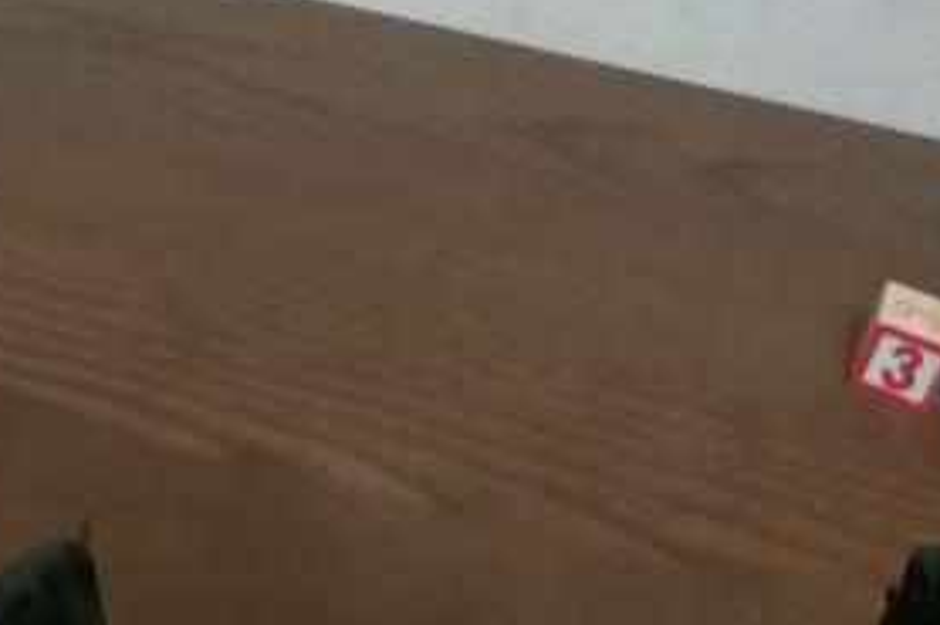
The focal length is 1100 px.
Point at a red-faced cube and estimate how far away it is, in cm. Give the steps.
Position in the image: (914, 332)
Edge pixels: (889, 396), (929, 296)
Span in the image = √((929 − 889)² + (396 − 296)²) = 108 px
Real span ≈ 4.0 cm
Distance from the camera = focal length × real span ÷ span in the image = 1100 × 4.0 ÷ 108 = 40.7 cm
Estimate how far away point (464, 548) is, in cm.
31.1
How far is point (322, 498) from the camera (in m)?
0.317
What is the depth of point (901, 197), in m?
0.543
